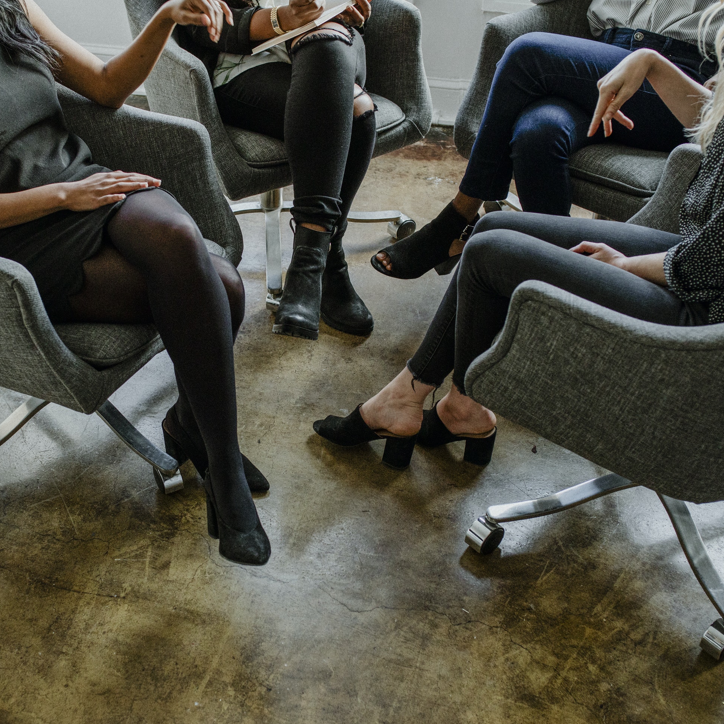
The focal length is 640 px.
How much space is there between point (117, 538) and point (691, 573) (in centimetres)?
120

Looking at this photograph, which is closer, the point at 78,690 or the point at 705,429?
the point at 705,429

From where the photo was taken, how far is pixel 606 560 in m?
1.34

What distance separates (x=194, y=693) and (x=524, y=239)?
0.94 metres

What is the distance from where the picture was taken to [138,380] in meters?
1.69

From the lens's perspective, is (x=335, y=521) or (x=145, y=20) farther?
(x=145, y=20)

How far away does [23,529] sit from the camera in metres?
1.31

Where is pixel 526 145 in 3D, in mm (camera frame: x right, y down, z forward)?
(421, -554, 1626)

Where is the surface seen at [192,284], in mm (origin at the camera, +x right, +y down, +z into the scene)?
(-287, -131, 1074)

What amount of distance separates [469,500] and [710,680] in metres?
0.55

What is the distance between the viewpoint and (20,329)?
0.99m

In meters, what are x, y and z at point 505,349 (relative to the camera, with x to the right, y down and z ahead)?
(0.22, -0.02, 0.98)

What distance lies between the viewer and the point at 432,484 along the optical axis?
4.85 feet

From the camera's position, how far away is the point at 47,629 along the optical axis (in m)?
1.14

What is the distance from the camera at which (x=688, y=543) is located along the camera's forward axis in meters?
1.24

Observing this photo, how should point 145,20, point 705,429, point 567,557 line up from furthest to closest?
point 145,20 → point 567,557 → point 705,429

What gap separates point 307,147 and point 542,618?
3.90 ft

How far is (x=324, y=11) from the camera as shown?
1.56 meters

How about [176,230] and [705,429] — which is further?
[176,230]

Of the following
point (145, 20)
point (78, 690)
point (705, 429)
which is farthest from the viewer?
point (145, 20)

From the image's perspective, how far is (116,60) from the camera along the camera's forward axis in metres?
1.33

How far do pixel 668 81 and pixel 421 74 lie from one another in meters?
0.86

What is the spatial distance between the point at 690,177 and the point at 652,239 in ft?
0.69
